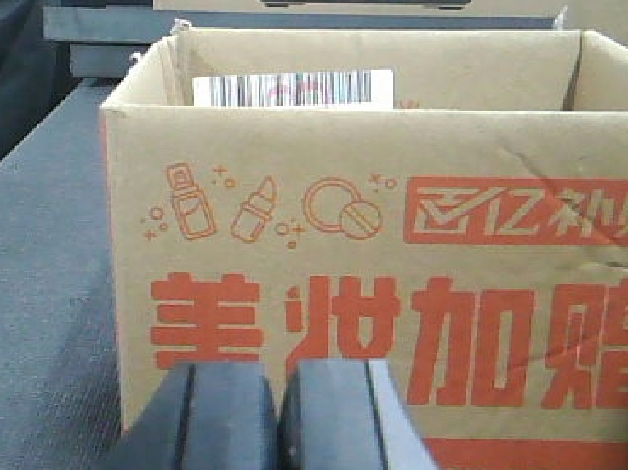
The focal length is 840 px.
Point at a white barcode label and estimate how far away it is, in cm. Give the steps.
Location: (325, 87)
Edge pixels: (193, 89), (392, 89)
Apparent size = 392 - 193 = 199 px
Physical size ≈ 9.6 cm
Depth = focal length * physical size / apparent size = 840 * 9.6 / 199 = 40.5 cm
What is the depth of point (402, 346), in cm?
29.0
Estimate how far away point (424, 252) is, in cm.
27.6
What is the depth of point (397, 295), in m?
0.28
